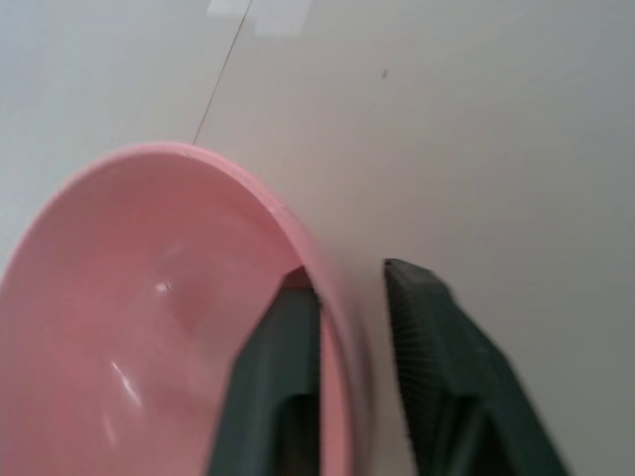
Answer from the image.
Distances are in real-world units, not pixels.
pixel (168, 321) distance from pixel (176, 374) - 20mm
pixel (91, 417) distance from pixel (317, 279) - 121mm
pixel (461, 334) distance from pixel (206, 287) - 104mm
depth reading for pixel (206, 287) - 147mm
